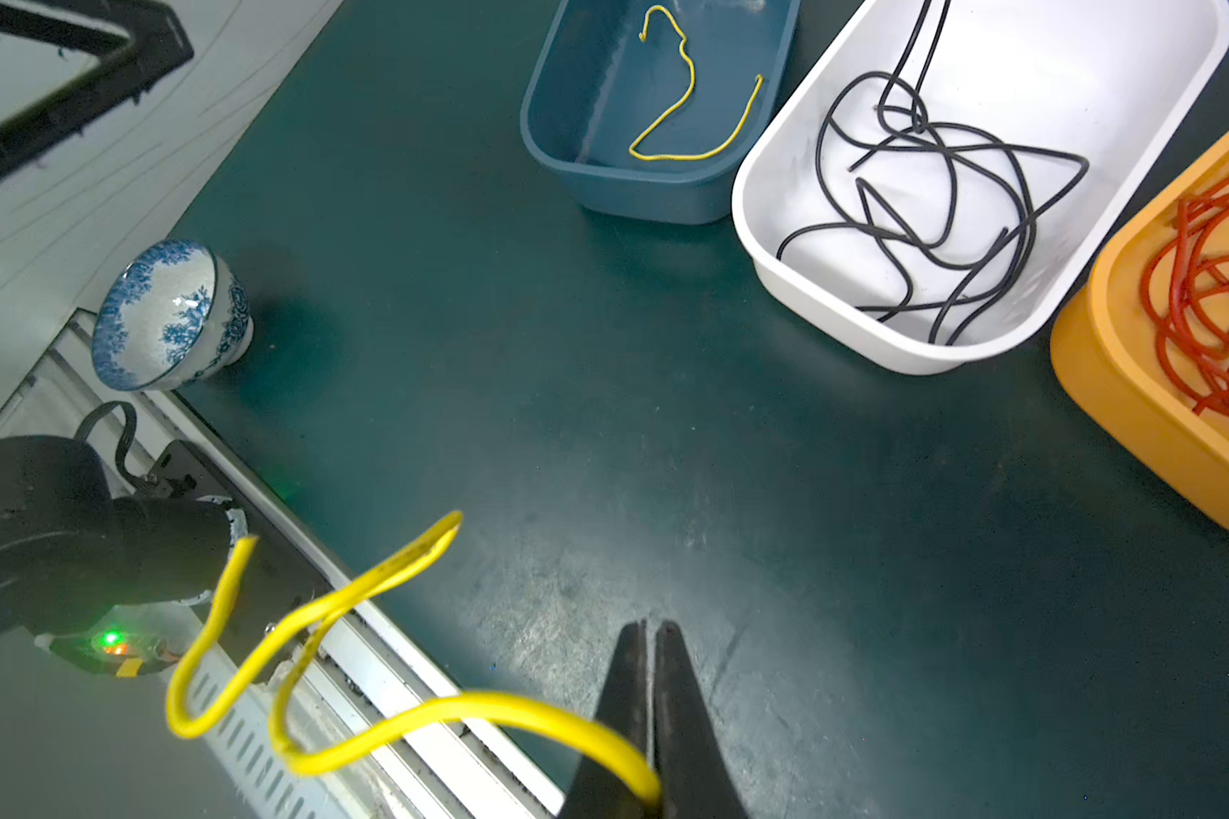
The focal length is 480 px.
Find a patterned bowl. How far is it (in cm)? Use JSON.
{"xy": [173, 325], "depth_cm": 40.8}
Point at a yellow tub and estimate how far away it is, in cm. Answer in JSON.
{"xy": [1108, 384], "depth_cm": 21.8}
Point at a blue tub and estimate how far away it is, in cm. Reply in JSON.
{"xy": [605, 82], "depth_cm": 39.0}
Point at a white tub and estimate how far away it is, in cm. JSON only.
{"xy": [1079, 55], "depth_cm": 29.2}
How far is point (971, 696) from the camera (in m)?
0.234
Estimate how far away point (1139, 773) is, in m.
0.212
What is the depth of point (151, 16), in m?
0.156
